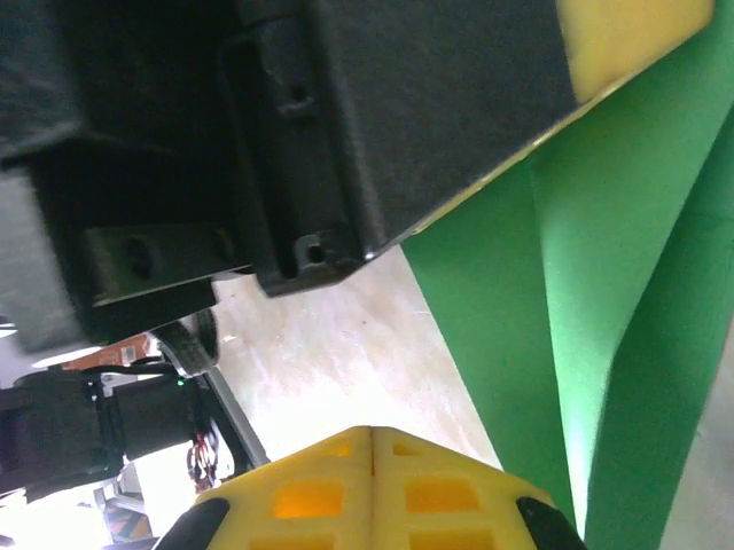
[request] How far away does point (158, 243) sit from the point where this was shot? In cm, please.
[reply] About 6 centimeters
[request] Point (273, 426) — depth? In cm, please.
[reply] About 27 centimeters
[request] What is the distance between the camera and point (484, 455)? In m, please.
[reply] About 0.14 meters
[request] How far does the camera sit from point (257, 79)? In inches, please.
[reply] About 3 inches
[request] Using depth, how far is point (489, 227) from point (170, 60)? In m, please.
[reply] About 0.09 meters
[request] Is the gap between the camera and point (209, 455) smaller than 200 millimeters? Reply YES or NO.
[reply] NO
